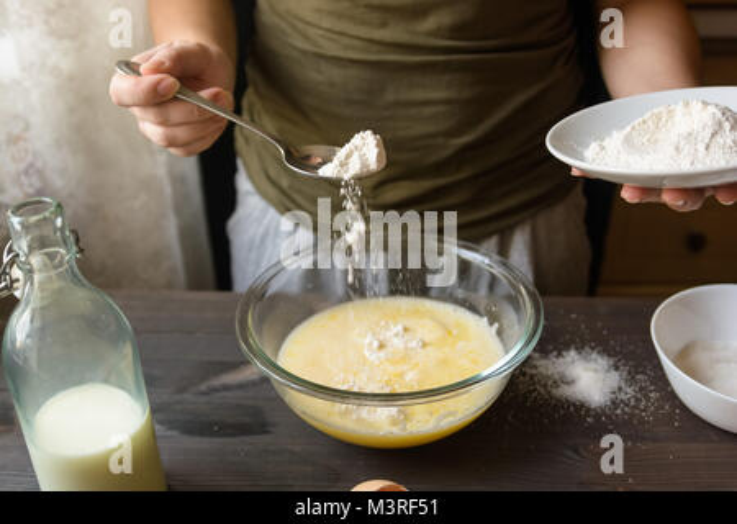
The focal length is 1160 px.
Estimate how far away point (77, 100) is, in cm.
112.1
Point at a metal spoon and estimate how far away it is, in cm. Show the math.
Pixel: (289, 153)
Endpoints: (117, 63), (325, 164)
Size in the image = √((325 - 117)² + (164 - 63)²) = 231 px
Physical size ≈ 17.4 cm
Distance from the camera = focal length × physical size / size in the image = 1160 × 17.4 / 231 = 87.4 cm
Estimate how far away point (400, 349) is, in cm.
85.5
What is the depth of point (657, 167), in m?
0.768
